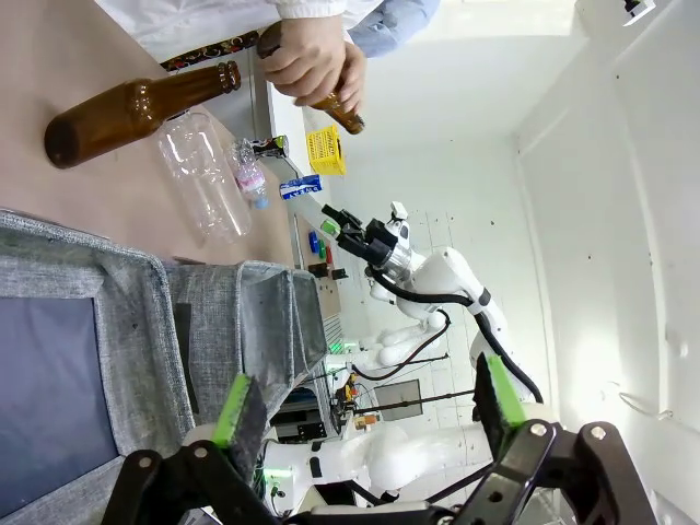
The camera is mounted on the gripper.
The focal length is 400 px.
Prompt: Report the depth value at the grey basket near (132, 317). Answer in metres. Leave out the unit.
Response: 0.361

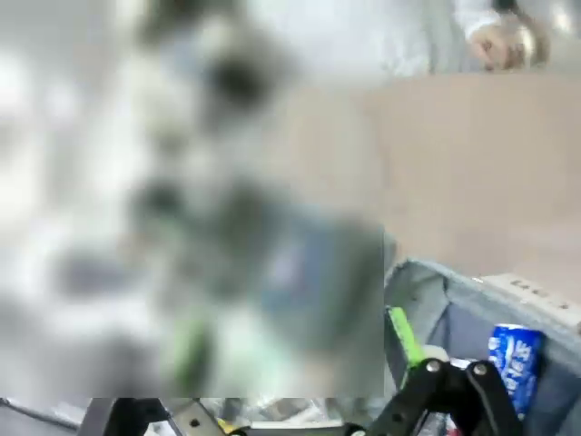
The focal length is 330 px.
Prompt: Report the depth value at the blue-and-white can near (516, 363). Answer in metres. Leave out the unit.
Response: 0.230

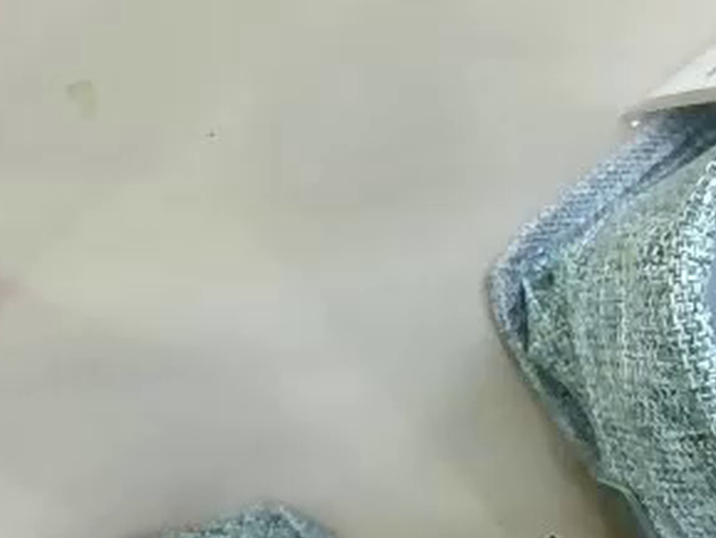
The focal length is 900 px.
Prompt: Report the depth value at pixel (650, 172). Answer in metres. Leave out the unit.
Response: 0.253

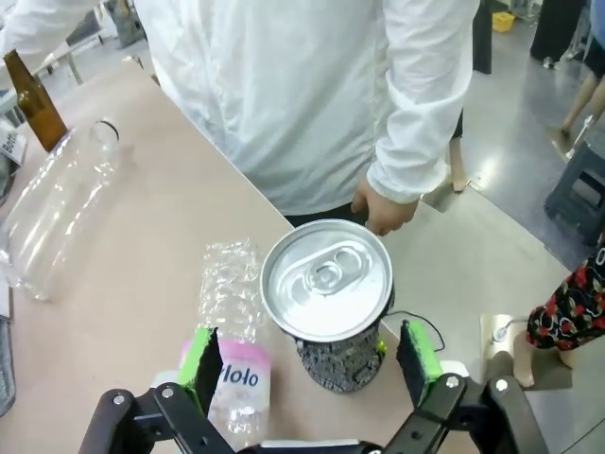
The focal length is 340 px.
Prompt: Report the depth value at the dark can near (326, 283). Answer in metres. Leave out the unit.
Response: 0.130

